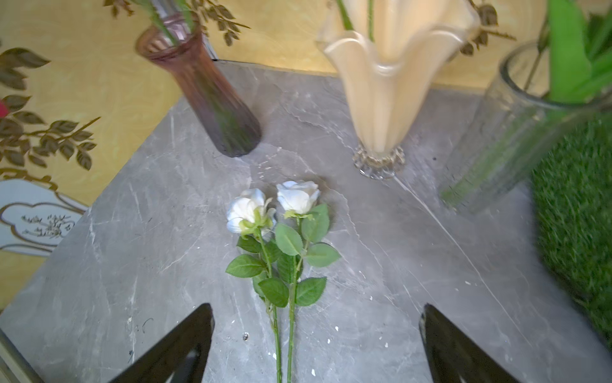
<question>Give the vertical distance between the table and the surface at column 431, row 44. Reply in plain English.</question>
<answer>It's 22.0 cm up.</answer>
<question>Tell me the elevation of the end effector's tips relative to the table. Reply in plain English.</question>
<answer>The drop is 23.3 cm.</answer>
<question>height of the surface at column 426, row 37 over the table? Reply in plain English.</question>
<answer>Its height is 22.7 cm.</answer>
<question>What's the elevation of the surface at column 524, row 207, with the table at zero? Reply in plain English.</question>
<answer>It's 0.0 cm up.</answer>
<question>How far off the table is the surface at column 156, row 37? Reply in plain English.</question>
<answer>Its height is 20.8 cm.</answer>
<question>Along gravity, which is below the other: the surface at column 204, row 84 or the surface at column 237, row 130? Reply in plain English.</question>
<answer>The surface at column 237, row 130 is lower.</answer>
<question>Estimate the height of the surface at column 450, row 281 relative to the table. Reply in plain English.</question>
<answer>Its height is 0.0 cm.</answer>
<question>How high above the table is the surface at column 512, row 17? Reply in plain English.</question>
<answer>It's 10.2 cm up.</answer>
